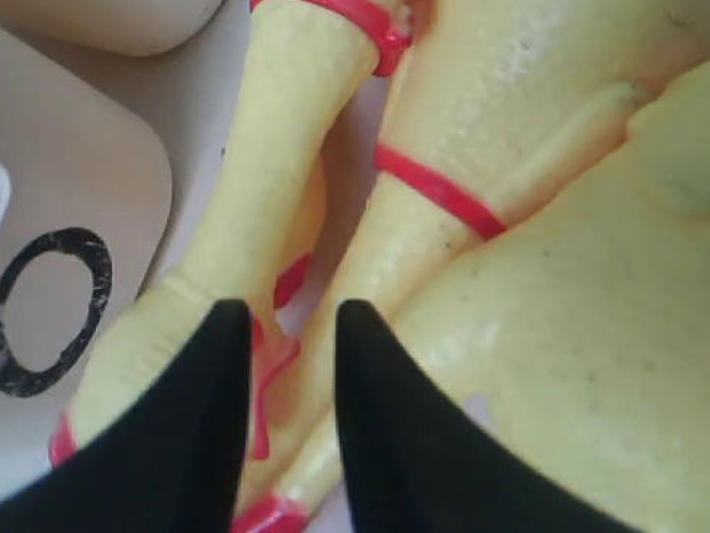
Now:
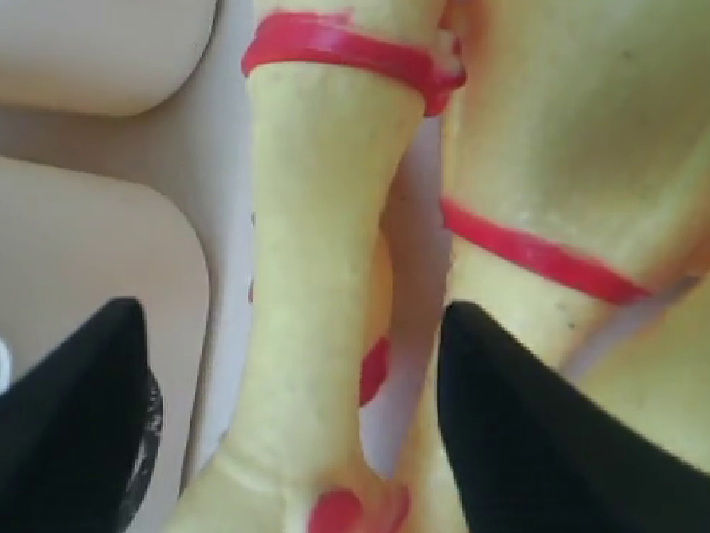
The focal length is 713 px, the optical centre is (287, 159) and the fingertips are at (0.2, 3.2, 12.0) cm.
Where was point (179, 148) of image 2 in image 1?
[171, 91]
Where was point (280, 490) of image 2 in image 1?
[208, 301]
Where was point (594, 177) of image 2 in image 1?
[487, 134]
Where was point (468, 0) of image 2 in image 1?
out of view
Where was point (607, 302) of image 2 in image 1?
[475, 230]
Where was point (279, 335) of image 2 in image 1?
[233, 194]
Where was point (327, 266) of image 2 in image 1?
[280, 155]
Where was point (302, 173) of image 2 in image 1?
[278, 81]
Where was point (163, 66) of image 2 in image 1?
[175, 17]
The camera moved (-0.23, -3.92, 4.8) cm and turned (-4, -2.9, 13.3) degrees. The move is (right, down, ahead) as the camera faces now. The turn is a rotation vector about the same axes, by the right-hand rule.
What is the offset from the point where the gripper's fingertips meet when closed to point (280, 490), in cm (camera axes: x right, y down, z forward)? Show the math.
In image 1: (208, 301)
Lens distortion: small
Without the rotation = (208, 301) rotated by (4, 2.9, -13.3) degrees = (273, 260)
Disparity in y = 260 − 490 = -230 px
Pixels from centre = 260 − 159 = 101 px
Depth = (focal length × move down − pixels from centre × move ahead) / disparity = (713 × (-3.92) − 101 × 4.8) / (-230) = (-2794.96 − 484.8) / (-230) = -3279.76 / (-230) = 14.3 cm
Right of the camera = (x − centre x) × depth / focal length = (280 − 287) × 14.3 / 713 = -0.1 cm
Down from the camera = (y − centre y) × depth / focal length = (490 − 159) × 14.3 / 713 = 6.6 cm
Offset = (right, down, depth) − fingertips = (-0.1, 6.6, 14.3) − (0.2, 3.2, 12.0) = (-0.3, 3.4, 2.3) cm
If I closed now, would that point be between the fingertips? no
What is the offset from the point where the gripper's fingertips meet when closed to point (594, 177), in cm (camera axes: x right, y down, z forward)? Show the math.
In image 1: (487, 134)
Lens distortion: small
Without the rotation = (487, 134) rotated by (4, 2.9, -13.3) degrees = (511, 33)
Disparity in y = 33 − 177 = -144 px
Pixels from centre = 33 − 159 = -126 px
Depth = (focal length × move down − pixels from centre × move ahead) / disparity = (713 × (-3.92) − (-126) × 4.8) / (-144) = (-2794.96 − (-604.8)) / (-144) = -2190.16 / (-144) = 15.2 cm
Right of the camera = (x − centre x) × depth / focal length = (594 − 287) × 15.2 / 713 = 6.5 cm
Down from the camera = (y − centre y) × depth / focal length = (177 − 159) × 15.2 / 713 = 0.4 cm
Offset = (right, down, depth) − fingertips = (6.5, 0.4, 15.2) − (0.2, 3.2, 12.0) = (6.3, -2.8, 3.2) cm
If I closed now, would that point be between the fingertips? no
